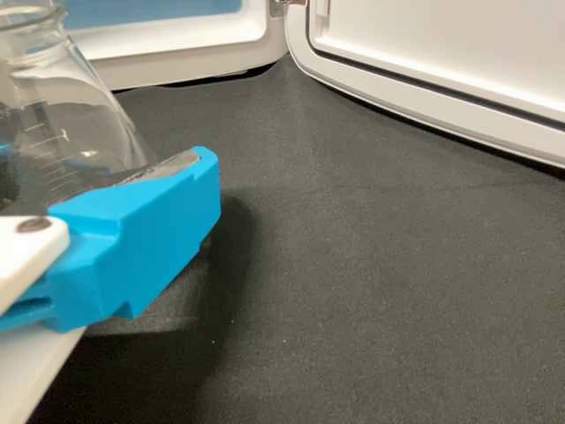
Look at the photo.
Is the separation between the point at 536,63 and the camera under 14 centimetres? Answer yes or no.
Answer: no
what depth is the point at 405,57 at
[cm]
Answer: roughly 25.1 centimetres
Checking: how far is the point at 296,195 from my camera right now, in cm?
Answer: roughly 21.0 centimetres
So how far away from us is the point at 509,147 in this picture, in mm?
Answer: roughly 221 millimetres
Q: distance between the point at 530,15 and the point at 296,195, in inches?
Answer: roughly 5.7 inches
